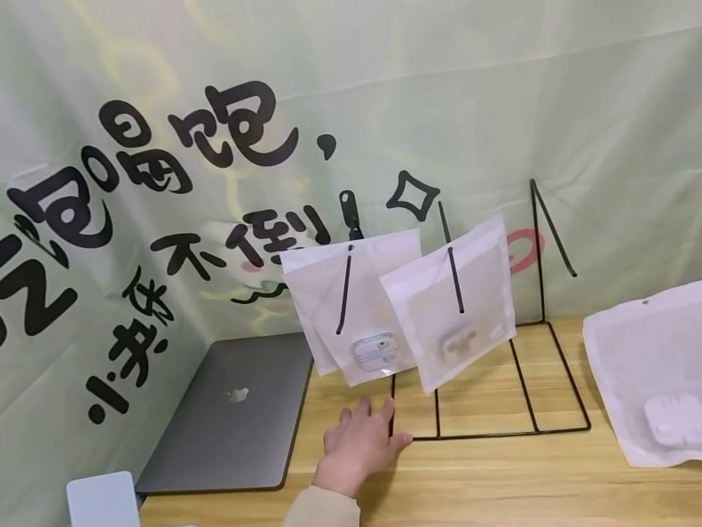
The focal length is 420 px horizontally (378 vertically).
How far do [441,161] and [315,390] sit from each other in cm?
42.8

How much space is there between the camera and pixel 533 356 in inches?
23.66

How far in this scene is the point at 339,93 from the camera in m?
0.469

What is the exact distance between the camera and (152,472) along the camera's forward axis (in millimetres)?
580

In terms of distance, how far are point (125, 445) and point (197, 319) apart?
0.262m

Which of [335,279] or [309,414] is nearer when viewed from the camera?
[335,279]

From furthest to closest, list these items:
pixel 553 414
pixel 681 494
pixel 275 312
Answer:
pixel 275 312, pixel 553 414, pixel 681 494

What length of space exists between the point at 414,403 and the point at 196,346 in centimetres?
40.0

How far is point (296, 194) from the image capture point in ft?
1.833

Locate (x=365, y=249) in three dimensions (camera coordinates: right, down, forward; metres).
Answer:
(0.017, -0.018, 0.482)

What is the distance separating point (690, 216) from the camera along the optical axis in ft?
1.633

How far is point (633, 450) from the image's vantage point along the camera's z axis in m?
0.445

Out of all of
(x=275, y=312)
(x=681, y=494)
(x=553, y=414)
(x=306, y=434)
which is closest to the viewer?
(x=681, y=494)

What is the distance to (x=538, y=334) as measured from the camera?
0.633 meters

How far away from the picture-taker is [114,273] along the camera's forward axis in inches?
22.41

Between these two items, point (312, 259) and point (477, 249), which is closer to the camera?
point (477, 249)

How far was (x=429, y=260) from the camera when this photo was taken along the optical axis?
434 mm

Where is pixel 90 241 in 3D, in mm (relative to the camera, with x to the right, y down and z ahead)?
(-311, -28, 528)

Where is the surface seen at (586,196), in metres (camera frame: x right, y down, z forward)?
(0.293, -0.092, 0.502)

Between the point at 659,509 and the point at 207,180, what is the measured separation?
0.670 metres

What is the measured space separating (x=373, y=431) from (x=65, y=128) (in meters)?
0.513

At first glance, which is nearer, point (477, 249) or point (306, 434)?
point (477, 249)

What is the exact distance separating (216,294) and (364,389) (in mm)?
299
